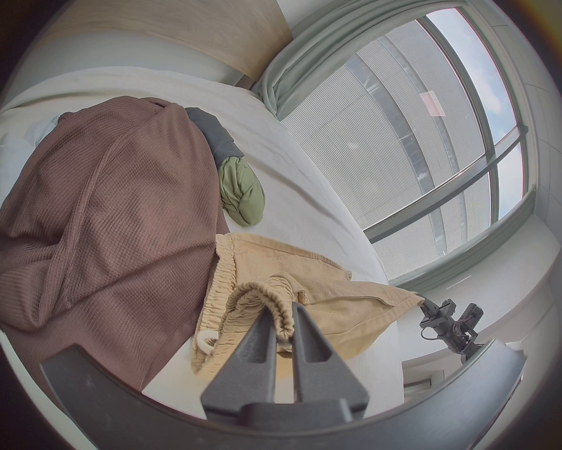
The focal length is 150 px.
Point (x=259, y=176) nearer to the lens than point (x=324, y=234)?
Yes

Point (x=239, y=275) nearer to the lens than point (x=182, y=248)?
No

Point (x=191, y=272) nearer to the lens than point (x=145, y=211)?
No

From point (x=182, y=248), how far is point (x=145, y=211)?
I'd say 2 inches.

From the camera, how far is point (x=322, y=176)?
It's roughly 41 inches from the lens.

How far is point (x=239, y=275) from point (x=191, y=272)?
Around 2 inches.

